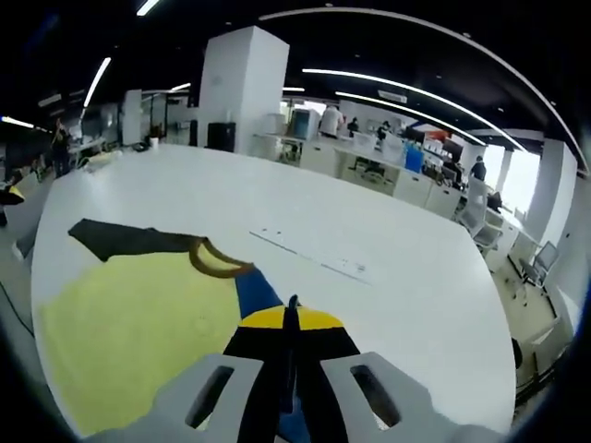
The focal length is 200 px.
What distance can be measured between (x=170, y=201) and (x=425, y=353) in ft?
2.337

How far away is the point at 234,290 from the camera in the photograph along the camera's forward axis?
0.287 m

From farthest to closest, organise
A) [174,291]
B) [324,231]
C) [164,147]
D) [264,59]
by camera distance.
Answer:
[264,59] > [164,147] > [324,231] > [174,291]

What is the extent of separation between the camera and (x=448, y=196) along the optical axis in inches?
64.41

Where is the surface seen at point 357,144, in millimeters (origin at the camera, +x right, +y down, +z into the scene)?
(748, -894, 2022)

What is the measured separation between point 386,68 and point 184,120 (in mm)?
6195

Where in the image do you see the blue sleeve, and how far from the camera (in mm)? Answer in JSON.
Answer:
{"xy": [257, 291], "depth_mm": 293}

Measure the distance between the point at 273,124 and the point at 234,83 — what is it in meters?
0.962

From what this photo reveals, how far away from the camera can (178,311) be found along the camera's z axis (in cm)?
22.9

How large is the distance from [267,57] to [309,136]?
1658 millimetres

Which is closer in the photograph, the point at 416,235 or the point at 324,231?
the point at 324,231

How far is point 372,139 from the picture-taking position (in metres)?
1.913

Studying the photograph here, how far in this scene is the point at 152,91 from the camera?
13.551ft

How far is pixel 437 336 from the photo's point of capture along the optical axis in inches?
8.85

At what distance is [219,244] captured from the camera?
38.6cm

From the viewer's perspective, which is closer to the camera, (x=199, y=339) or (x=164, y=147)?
(x=199, y=339)

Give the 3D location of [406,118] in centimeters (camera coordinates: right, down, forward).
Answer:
(369.1, -335.9, 486.0)

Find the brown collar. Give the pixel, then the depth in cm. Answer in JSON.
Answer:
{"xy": [220, 265], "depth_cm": 33.0}

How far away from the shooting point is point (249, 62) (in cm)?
204.6
